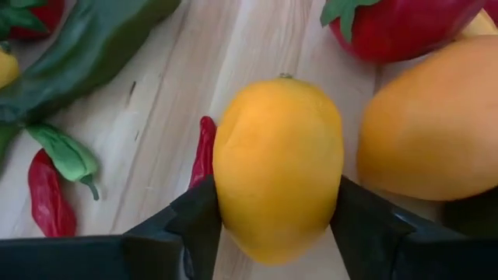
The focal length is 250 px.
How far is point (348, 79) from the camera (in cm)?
14.2
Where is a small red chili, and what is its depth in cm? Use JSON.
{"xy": [204, 152], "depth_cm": 13.2}
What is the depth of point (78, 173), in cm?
13.1
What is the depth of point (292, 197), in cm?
8.3
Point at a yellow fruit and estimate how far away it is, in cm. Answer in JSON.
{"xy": [278, 168], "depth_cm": 8.3}
